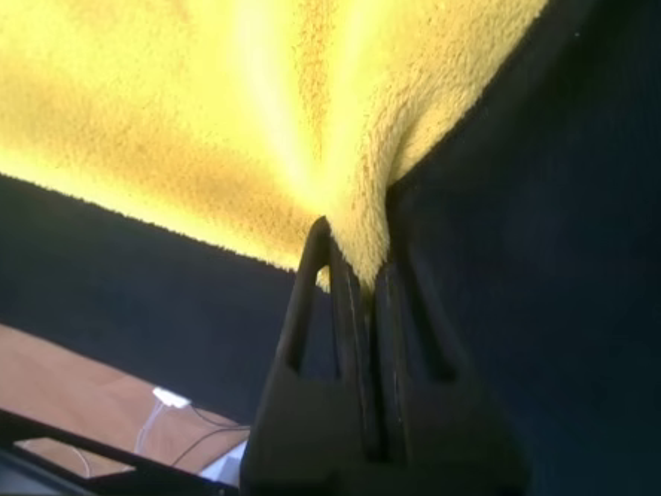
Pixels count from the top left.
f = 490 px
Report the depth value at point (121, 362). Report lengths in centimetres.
~25.3 cm
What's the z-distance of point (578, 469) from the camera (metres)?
~0.196 m
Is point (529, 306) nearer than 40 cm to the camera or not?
Yes
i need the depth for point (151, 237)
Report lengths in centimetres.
~20.8 cm
